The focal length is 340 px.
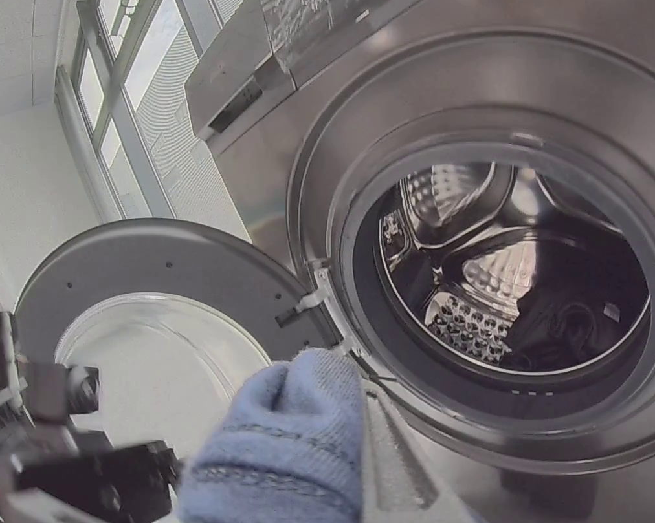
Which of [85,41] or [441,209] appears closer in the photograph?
[441,209]

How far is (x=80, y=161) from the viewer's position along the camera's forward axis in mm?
3085

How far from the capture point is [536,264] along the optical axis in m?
0.502

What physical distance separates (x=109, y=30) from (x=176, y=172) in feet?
4.546

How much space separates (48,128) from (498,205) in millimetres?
4445

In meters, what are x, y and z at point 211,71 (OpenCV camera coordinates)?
(-0.142, -0.223, 0.349)

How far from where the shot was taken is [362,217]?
31.7cm

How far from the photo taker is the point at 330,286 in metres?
0.409

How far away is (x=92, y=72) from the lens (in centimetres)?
243.7

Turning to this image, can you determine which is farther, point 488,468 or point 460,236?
point 460,236

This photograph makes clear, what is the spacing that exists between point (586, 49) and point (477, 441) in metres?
0.418

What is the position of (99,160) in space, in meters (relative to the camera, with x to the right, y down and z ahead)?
(-2.504, -1.018, 3.146)

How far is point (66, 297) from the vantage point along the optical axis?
341 millimetres

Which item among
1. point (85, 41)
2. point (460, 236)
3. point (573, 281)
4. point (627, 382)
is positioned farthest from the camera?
point (85, 41)

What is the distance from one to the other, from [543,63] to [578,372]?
12.58 inches

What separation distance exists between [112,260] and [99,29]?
3.100m

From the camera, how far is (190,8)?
1.199 m

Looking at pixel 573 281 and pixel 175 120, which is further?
pixel 175 120

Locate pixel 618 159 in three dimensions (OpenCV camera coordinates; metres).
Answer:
(0.180, -0.056, 0.159)

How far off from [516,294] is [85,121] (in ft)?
13.589

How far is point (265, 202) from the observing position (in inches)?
15.96

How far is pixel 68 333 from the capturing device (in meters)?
0.350

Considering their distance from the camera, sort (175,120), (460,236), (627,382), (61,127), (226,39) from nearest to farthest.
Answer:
(627,382), (226,39), (460,236), (175,120), (61,127)
